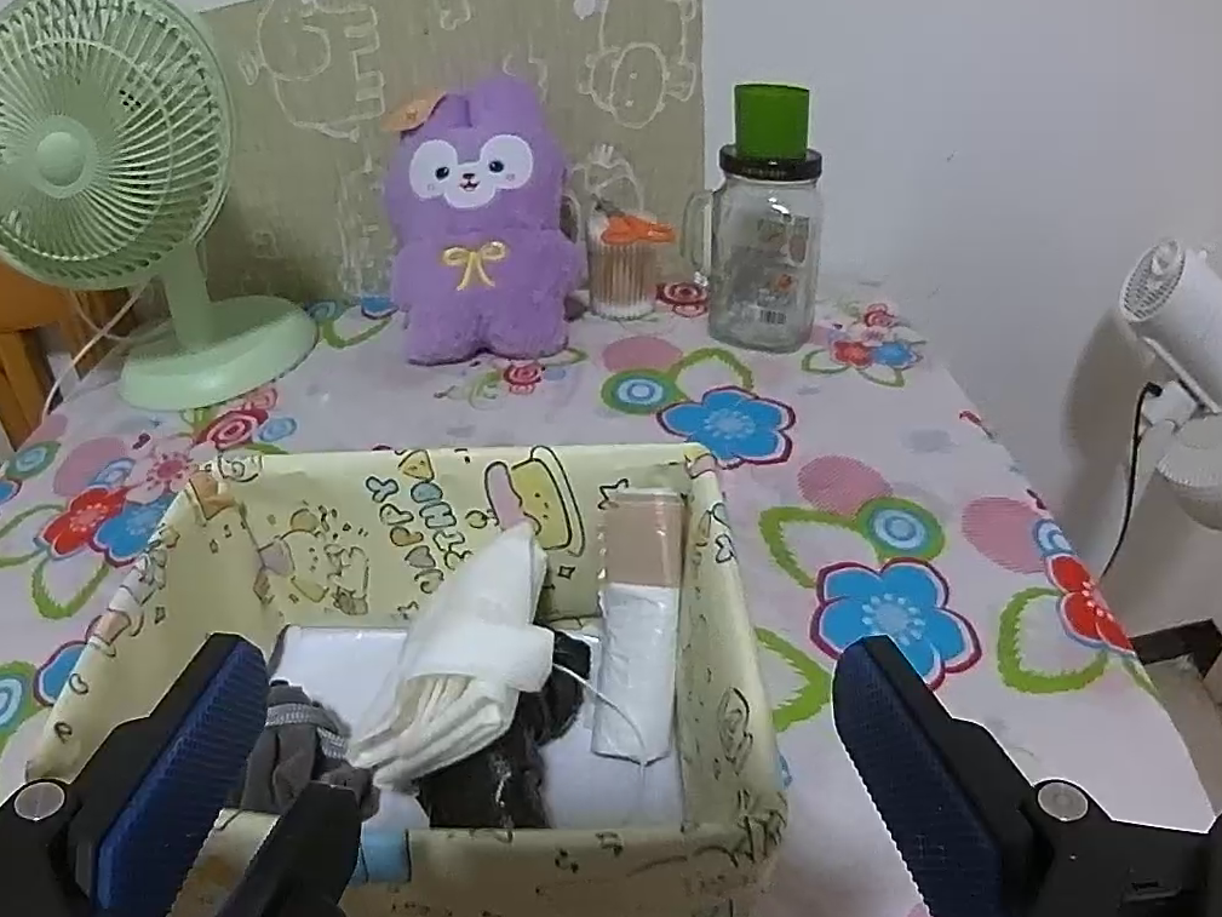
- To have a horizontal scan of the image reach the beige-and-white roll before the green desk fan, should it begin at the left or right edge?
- Right.
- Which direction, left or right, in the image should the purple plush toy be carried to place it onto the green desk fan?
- Left.
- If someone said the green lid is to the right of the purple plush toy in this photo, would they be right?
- Yes.
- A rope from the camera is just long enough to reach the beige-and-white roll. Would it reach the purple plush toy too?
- No.
